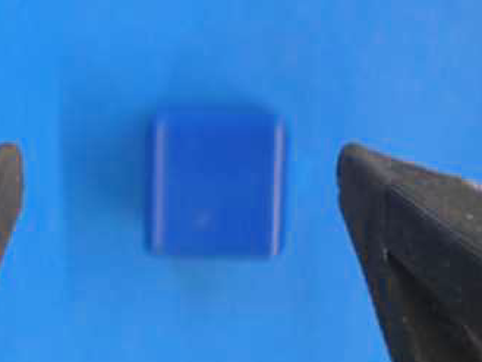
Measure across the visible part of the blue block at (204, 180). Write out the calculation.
Real span: about 4.0 cm
Endpoints: (145, 179), (284, 183)
Span in the image = sqrt((284 - 145)^2 + (183 - 179)^2) = 139 px
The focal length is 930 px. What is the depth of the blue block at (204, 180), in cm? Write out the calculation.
Depth = focal length * real span / span in the image = 930 * 4.0 / 139 = 26.8 cm
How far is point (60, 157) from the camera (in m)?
0.30
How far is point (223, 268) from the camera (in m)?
0.30
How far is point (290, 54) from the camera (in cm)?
29.8
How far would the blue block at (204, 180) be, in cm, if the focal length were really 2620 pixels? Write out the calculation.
Depth = focal length * real span / span in the image = 2620 * 4.0 / 139 = 75.4 cm
